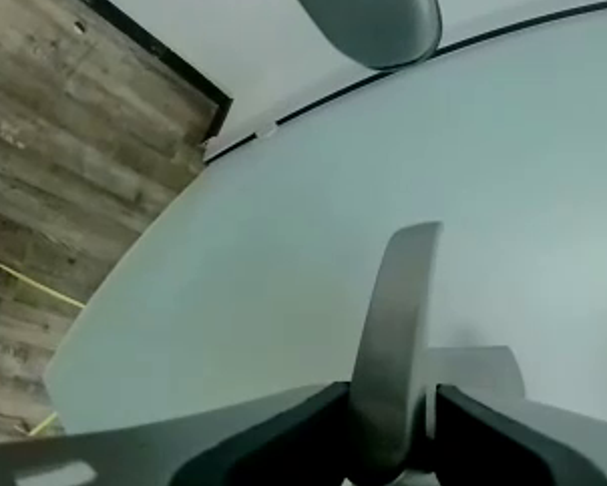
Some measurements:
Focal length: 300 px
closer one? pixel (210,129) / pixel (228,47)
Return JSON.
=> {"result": "pixel (228,47)"}
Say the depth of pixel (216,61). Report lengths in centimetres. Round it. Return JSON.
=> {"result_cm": 96}
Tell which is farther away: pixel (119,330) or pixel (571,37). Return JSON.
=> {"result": "pixel (119,330)"}
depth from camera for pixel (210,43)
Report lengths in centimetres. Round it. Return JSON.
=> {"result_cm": 89}
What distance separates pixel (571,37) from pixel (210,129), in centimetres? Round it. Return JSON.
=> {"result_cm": 114}
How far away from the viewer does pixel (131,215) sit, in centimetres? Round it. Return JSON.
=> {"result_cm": 96}
